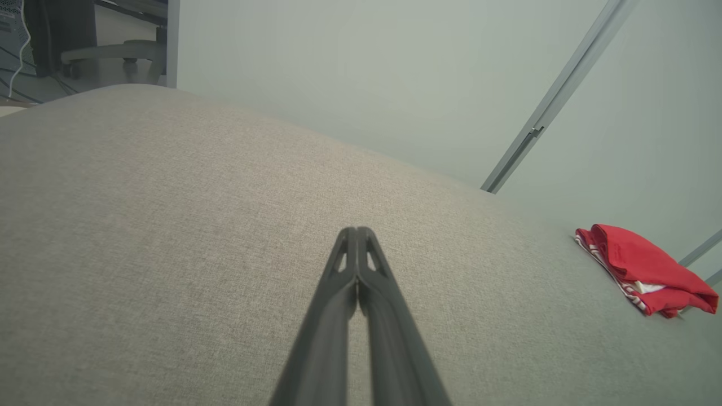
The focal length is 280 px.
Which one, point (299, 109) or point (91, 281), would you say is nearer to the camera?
point (91, 281)

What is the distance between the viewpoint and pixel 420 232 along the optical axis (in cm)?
34.2

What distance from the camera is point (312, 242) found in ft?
0.878

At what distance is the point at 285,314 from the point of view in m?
0.207

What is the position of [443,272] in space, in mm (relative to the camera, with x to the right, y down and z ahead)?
(89, 80, 299)

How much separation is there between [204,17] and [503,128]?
2.723 ft

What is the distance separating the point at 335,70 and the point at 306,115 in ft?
0.477

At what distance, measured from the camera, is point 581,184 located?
907mm

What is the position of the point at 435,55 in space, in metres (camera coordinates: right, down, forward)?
(0.189, -0.358, 0.693)

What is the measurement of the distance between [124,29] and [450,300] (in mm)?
1953

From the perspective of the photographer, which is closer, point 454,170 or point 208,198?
point 208,198

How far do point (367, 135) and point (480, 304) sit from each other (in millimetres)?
611

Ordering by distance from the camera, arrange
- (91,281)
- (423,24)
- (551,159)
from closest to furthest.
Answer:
(91,281) < (423,24) < (551,159)

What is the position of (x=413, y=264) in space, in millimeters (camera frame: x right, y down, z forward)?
(56, 70, 291)

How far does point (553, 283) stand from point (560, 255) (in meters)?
0.105

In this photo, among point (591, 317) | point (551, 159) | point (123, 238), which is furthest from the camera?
point (551, 159)

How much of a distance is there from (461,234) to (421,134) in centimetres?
50.1

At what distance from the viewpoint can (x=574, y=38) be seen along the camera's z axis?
2.206 feet

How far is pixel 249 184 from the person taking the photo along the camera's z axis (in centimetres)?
30.4

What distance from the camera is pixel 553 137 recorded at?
0.831 meters

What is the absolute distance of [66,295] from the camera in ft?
0.541

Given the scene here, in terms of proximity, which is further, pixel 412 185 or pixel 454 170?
pixel 454 170

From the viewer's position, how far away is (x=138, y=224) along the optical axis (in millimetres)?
219
